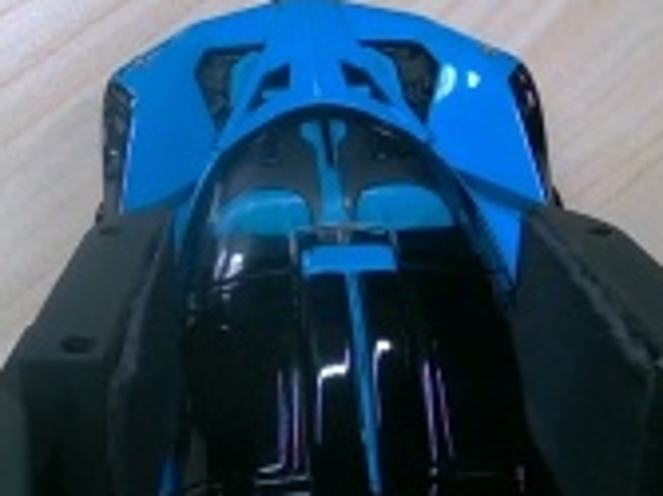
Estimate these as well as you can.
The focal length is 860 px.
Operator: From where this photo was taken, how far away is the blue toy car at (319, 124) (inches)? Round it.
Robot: The blue toy car at (319, 124) sits about 4 in away.
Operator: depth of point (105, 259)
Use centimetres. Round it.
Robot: Approximately 8 cm.
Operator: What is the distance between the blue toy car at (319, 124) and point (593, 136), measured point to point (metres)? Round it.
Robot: Around 0.07 m, point to point.
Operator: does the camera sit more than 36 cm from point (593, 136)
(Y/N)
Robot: N
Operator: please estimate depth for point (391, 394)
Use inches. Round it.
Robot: 3 in.
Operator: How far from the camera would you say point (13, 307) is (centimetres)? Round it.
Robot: It's roughly 13 cm from the lens.
